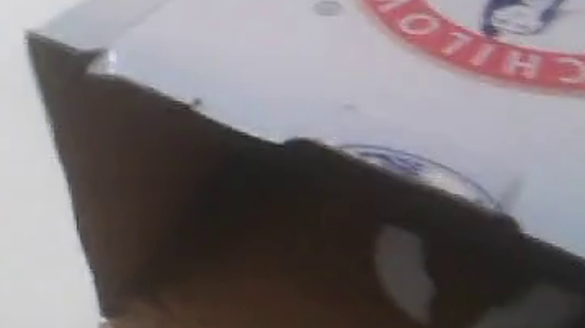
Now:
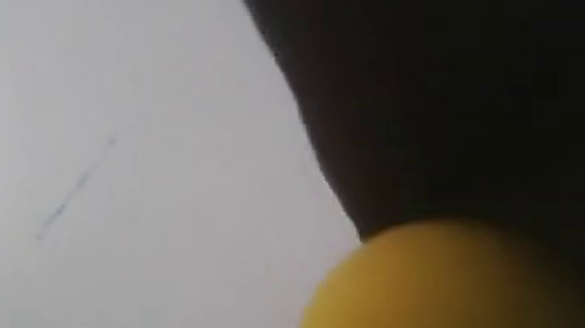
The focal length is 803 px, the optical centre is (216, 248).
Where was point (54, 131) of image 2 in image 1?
out of view
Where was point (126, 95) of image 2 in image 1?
out of view
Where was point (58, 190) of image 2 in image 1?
out of view
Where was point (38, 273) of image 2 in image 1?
out of view
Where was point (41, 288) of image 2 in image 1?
out of view
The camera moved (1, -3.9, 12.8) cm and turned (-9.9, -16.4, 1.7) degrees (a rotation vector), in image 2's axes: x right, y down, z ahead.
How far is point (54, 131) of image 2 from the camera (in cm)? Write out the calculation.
Same point in image 1: out of view, so can't triangulate
Depth ≈ 27.4 cm
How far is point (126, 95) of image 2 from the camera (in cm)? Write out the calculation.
Same point in image 1: out of view, so can't triangulate
Depth ≈ 27.2 cm
